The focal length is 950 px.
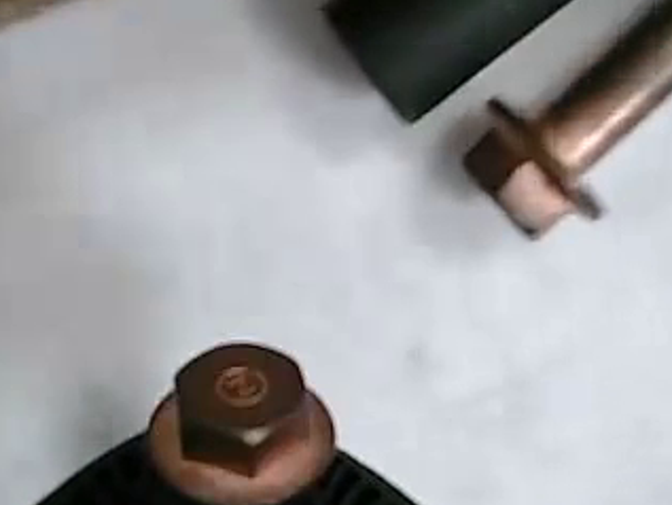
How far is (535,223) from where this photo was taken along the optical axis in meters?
0.13

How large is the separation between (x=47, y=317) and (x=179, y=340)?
2.2 cm

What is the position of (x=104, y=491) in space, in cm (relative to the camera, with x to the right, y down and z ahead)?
(-2.8, 2.9, 11.3)

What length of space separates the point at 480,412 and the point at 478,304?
2.0 centimetres

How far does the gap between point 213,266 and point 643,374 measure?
7.5 centimetres

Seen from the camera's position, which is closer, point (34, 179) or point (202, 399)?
point (202, 399)

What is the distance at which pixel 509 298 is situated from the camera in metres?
0.16

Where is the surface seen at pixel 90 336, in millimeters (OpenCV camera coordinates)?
(-41, 14, 157)

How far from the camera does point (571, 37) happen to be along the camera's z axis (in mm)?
145

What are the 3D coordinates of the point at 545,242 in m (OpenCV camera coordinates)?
(0.033, -0.001, 0.156)

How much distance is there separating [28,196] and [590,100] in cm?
8.5

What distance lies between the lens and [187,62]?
0.14 metres

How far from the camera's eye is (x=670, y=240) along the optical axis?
0.516 ft

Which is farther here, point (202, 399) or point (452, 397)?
point (452, 397)

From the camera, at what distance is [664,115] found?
15.1 cm

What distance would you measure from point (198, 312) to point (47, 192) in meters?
0.03

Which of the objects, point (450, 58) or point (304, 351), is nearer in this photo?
point (450, 58)

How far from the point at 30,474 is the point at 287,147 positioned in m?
0.07

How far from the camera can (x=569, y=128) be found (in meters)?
0.14

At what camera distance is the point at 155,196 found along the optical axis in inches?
5.88

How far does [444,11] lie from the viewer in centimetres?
12.3
